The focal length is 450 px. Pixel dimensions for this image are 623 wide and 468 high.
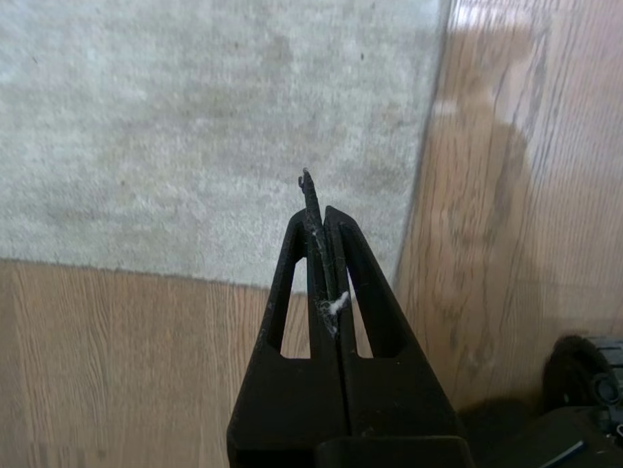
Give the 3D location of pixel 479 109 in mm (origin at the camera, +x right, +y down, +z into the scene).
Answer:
(184, -136, 505)

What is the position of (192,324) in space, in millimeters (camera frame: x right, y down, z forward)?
(-153, 117, 559)

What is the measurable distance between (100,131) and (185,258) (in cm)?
17.4

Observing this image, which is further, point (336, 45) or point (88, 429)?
point (88, 429)

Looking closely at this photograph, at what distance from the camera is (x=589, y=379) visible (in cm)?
48.2

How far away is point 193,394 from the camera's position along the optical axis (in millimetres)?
585

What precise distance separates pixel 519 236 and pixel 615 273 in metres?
0.13

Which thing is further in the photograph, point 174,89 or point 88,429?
point 88,429

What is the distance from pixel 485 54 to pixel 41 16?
478 millimetres

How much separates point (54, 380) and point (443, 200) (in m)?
0.56

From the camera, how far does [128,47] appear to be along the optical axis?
47.3cm

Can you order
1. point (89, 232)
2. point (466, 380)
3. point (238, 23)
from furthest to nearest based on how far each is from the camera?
1. point (466, 380)
2. point (89, 232)
3. point (238, 23)

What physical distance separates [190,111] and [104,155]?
11.4cm

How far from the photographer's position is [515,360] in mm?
582

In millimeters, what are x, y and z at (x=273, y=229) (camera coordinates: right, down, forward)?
(-45, -5, 519)

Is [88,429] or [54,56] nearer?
[54,56]

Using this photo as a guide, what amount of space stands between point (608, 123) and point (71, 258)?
0.64 m

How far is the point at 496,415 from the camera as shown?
578 millimetres

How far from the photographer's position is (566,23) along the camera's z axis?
48.5 cm

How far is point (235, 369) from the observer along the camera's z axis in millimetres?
575

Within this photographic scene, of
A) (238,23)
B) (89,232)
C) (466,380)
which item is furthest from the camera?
(466,380)

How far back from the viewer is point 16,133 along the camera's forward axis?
0.49m

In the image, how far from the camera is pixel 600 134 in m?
0.51
